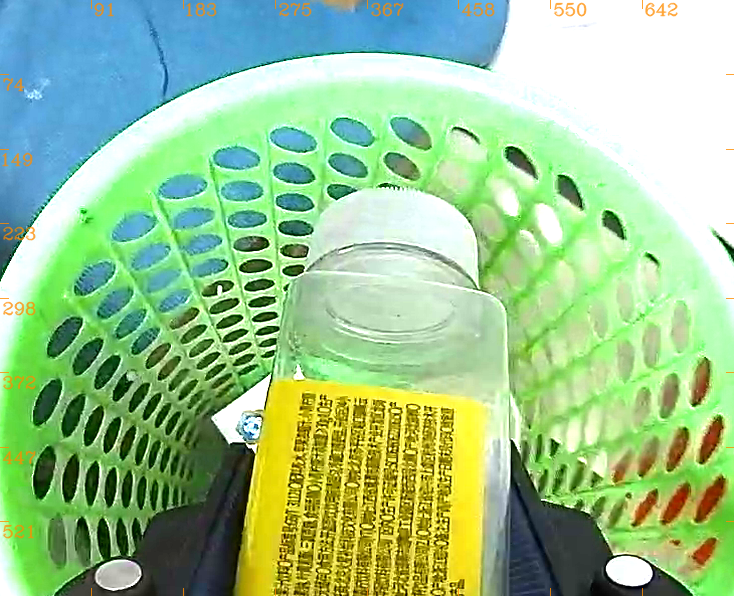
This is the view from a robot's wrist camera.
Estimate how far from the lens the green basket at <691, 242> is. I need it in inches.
8.2 in
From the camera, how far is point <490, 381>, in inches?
4.1 in
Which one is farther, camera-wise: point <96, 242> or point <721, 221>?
point <721, 221>
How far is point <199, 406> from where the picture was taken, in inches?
13.7 in
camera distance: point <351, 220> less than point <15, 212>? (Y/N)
Y
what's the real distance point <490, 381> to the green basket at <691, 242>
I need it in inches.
5.8 in
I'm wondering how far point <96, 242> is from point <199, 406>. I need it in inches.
6.9 in
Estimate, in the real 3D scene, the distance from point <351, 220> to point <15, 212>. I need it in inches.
17.8 in
